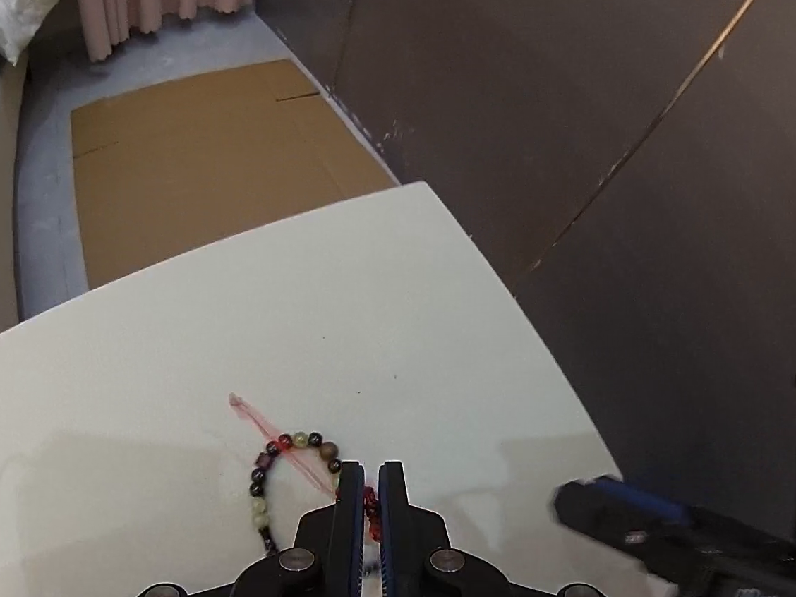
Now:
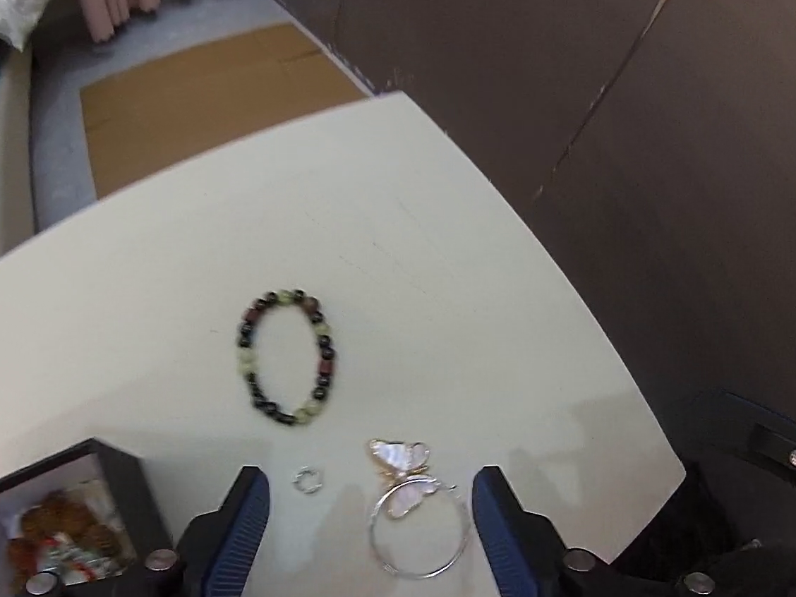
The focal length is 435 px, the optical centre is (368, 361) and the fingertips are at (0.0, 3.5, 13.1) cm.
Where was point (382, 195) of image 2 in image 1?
[401, 314]
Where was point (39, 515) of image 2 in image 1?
out of view
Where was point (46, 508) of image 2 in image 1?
out of view
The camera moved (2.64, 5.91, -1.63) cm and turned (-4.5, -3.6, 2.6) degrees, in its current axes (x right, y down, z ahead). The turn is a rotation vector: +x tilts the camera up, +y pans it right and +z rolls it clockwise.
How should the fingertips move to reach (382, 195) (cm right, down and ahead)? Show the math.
Same point in image 1: (401, 314)
Lens distortion: too large to triangulate
Depth by eye ≈ 27.1 cm
Right of the camera ≈ 0.9 cm
Down from the camera ≈ -10.9 cm
Offset = (right, down, depth) - fingertips = (0.9, -10.9, 27.1) - (0.0, 3.5, 13.1) = (0.9, -14.4, 14.0) cm
Between the fingers? no
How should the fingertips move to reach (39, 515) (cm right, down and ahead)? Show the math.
Same point in image 1: out of view, so can't triangulate
Depth by eye ≈ 15.9 cm
Right of the camera ≈ -16.2 cm
Down from the camera ≈ 7.6 cm
Offset = (right, down, depth) - fingertips = (-16.2, 7.6, 15.9) - (0.0, 3.5, 13.1) = (-16.2, 4.1, 2.8) cm
Between the fingers? no
